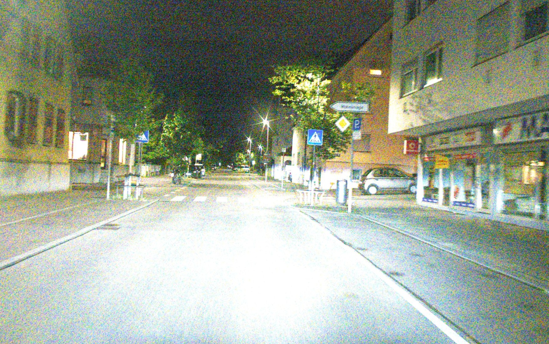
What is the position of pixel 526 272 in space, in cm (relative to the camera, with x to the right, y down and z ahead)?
(385, 146, 828)

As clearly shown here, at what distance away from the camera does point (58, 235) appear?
11.0 m

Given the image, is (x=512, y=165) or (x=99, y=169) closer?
(x=512, y=165)

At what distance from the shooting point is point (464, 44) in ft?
55.7

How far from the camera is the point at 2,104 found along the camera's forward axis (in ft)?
60.5

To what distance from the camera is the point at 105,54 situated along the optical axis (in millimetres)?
39242

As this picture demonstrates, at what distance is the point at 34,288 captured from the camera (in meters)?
6.70

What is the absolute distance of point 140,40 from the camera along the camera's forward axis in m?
22.4

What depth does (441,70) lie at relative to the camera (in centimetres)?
1912

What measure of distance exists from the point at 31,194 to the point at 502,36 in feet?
58.2

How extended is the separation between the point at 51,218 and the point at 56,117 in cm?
1183

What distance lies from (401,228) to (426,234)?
1443 mm

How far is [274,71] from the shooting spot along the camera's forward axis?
23.6 m

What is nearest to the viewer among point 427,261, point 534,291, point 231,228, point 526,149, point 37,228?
point 534,291

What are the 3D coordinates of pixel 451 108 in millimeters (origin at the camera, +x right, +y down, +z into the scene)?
(5833, -1992, 17800)

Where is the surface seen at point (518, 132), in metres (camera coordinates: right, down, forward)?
(7.27, -1.12, 16.06)

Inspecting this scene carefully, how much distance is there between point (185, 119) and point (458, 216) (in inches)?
1251

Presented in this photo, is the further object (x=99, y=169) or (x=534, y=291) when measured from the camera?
(x=99, y=169)

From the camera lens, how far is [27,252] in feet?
29.3

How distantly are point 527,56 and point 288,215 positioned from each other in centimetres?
828

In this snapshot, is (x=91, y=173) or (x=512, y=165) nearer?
(x=512, y=165)

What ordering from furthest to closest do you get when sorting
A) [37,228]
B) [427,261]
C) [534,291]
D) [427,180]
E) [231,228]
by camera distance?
[427,180], [231,228], [37,228], [427,261], [534,291]

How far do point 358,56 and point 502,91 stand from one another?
25.5 m
